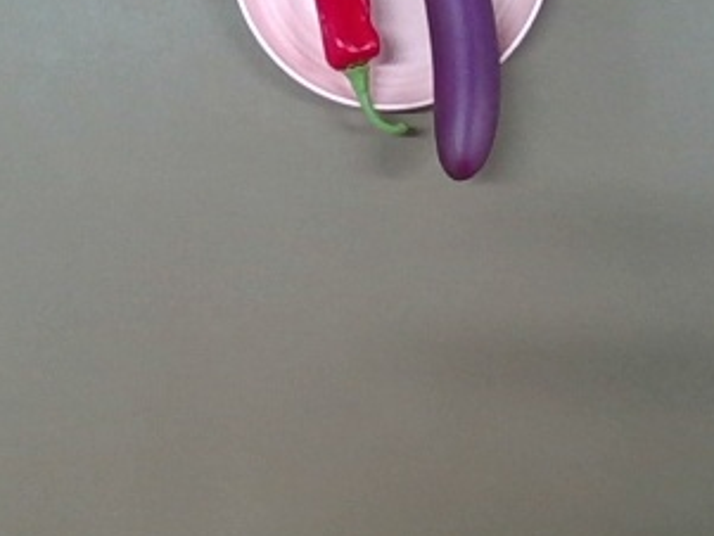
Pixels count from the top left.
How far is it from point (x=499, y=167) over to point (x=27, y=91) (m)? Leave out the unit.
0.318
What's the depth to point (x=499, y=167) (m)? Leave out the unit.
0.613
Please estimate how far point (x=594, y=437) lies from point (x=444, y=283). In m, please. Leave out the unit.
0.153
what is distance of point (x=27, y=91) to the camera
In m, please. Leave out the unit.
0.608
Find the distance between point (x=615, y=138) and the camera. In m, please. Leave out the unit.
0.609
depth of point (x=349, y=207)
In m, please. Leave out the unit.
0.620
